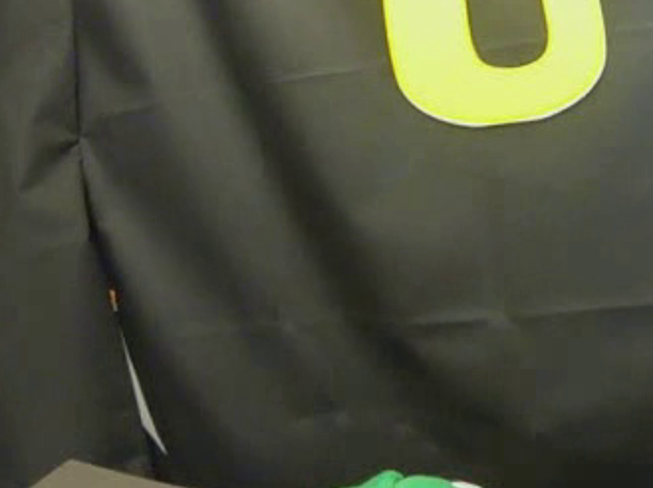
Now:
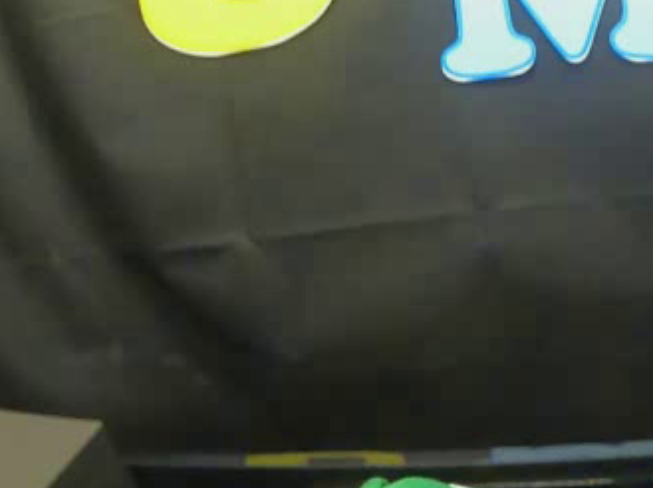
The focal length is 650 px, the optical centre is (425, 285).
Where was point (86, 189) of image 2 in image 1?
[330, 254]
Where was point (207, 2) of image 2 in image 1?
[468, 70]
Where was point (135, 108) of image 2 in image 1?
[386, 174]
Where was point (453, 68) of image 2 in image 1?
out of view
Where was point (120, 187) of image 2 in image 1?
[369, 255]
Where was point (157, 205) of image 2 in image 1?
[411, 275]
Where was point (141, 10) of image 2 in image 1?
[395, 72]
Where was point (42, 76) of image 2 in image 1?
[281, 133]
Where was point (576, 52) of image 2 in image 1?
out of view
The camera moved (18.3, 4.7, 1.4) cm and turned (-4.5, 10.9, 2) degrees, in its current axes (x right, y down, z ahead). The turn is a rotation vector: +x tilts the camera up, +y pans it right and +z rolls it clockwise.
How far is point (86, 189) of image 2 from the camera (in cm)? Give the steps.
Same point in image 1: (330, 254)
Lens distortion: too large to triangulate
Estimated depth ≈ 83.1 cm
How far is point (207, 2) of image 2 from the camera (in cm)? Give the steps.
Same point in image 1: (468, 70)
Lens distortion: too large to triangulate
Estimated depth ≈ 75.3 cm
